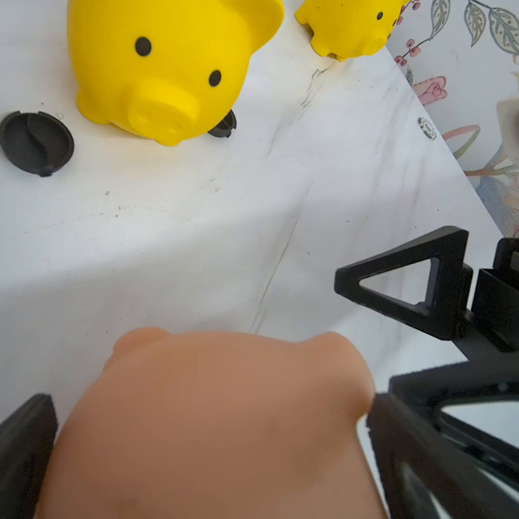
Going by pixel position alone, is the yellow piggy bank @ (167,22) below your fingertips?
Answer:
No
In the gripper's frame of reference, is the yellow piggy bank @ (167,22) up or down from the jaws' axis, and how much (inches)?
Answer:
Up: 3.9 inches
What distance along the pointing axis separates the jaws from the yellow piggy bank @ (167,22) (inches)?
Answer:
4.0 inches
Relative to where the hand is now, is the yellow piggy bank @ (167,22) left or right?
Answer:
Left
